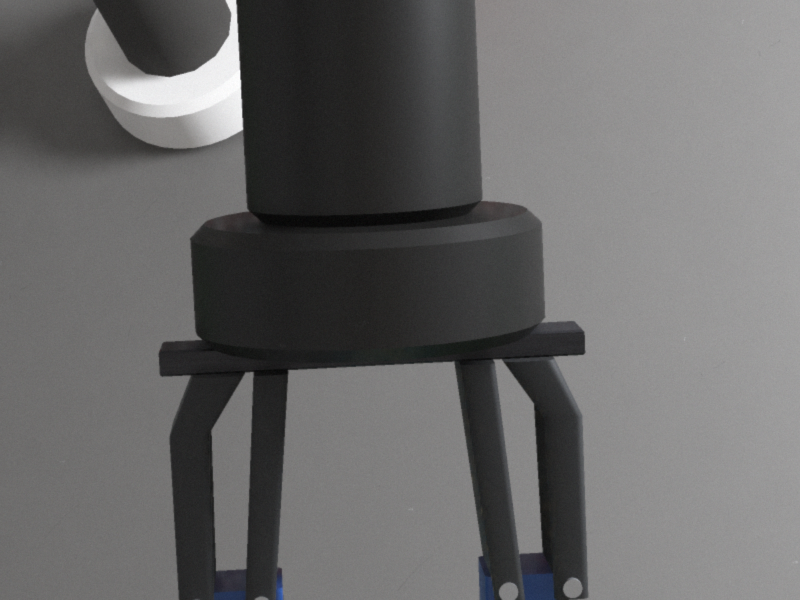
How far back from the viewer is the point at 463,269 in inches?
18.73

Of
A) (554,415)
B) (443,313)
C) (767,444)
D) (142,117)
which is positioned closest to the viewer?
(443,313)

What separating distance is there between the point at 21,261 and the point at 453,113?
0.526 m

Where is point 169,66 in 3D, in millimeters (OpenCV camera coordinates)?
(-101, -102, 959)

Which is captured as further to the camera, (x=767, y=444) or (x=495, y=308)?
(x=767, y=444)

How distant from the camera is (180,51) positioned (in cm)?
95.1

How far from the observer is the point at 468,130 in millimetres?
494

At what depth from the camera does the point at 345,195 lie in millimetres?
481

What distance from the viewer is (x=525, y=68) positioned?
97.1 centimetres

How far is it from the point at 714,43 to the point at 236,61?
209 millimetres

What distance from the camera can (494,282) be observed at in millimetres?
481

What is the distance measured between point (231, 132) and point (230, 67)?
33 mm

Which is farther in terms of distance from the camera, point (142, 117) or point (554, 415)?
point (142, 117)

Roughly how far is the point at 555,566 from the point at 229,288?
0.102m

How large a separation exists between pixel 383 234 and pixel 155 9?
18.66 inches

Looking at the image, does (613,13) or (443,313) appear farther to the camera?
(613,13)

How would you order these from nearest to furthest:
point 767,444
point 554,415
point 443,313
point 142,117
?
1. point 443,313
2. point 554,415
3. point 767,444
4. point 142,117

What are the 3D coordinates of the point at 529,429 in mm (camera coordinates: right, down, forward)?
(53, 53, 892)

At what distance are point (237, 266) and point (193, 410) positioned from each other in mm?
40

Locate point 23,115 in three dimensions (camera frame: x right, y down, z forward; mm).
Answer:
(-175, -86, 1017)

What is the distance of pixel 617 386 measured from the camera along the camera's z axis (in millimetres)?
892

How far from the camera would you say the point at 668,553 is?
2.807ft

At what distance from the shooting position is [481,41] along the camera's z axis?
98.2 cm
